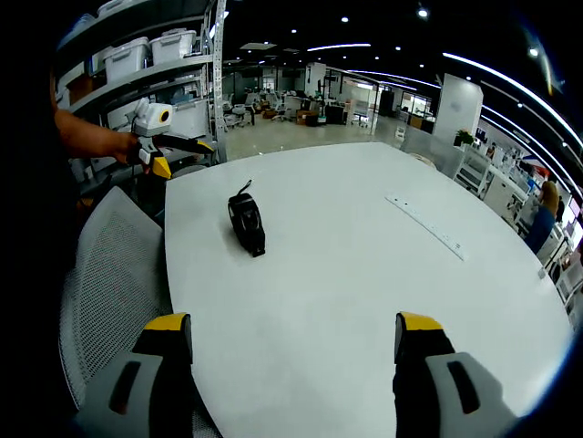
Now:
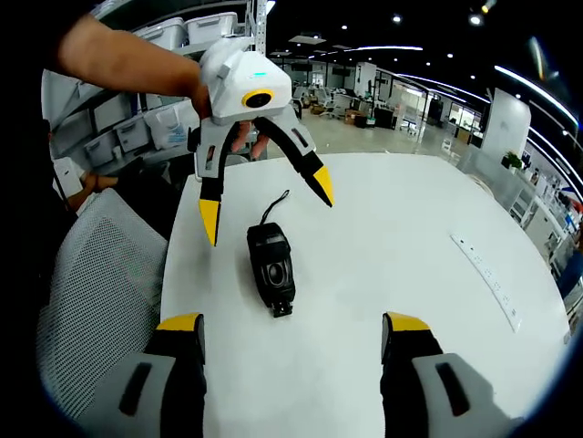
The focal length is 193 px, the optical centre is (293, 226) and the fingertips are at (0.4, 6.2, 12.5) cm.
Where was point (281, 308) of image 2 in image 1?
[257, 248]
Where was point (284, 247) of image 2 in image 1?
[254, 204]
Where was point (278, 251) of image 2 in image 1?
[250, 206]
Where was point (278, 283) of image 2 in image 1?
[254, 226]
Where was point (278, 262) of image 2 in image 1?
[252, 210]
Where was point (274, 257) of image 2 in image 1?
[249, 209]
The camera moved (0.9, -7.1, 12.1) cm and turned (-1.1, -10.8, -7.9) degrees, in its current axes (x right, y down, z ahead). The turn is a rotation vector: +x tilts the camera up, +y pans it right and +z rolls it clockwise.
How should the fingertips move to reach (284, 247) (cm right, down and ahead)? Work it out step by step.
In image 1: (254, 204)
Lens distortion: small
Without the rotation = (254, 204) rotated by (1.1, 10.8, 7.9) degrees = (294, 198)
Disparity in y = 198 - 247 = -49 px
Pixels from centre = 198 - 226 = -28 px
Depth = (focal length * move down - pixels from centre * move ahead) / disparity = (193 * (-7.1) - (-28) * 12.1) / (-49) = (-1370.3 - (-338.8)) / (-49) = -1031.5 / (-49) = 21.1 cm
Right of the camera = (x - centre x) * depth / focal length = (284 - 293) * 21.1 / 193 = -1.0 cm
Down from the camera = (y - centre y) * depth / focal length = (247 - 226) * 21.1 / 193 = 2.3 cm
From the fingertips = (right, down, depth) - fingertips = (-1.0, 2.3, 21.1) - (0.4, 6.2, 12.5) = (-1.4, -3.9, 8.6) cm
Would closing now pinch that exact spot? no
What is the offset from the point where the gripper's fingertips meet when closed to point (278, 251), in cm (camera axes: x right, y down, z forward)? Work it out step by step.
In image 1: (250, 206)
Lens distortion: small
Without the rotation = (250, 206) rotated by (1.1, 10.8, 7.9) degrees = (290, 200)
Disparity in y = 200 - 251 = -51 px
Pixels from centre = 200 - 226 = -26 px
Depth = (focal length * move down - pixels from centre * move ahead) / disparity = (193 * (-7.1) - (-26) * 12.1) / (-51) = (-1370.3 - (-314.6)) / (-51) = -1055.7 / (-51) = 20.7 cm
Right of the camera = (x - centre x) * depth / focal length = (278 - 293) * 20.7 / 193 = -1.6 cm
Down from the camera = (y - centre y) * depth / focal length = (251 - 226) * 20.7 / 193 = 2.7 cm
From the fingertips = (right, down, depth) - fingertips = (-1.6, 2.7, 20.7) - (0.4, 6.2, 12.5) = (-2.0, -3.5, 8.2) cm
Would closing now pinch that exact spot? no
